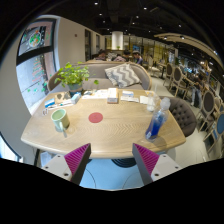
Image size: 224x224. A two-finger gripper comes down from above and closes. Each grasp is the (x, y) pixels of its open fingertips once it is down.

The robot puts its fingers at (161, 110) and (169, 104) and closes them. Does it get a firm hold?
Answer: Yes

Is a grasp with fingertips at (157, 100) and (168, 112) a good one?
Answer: Yes

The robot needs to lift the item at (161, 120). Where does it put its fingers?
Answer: [[154, 103], [173, 110]]

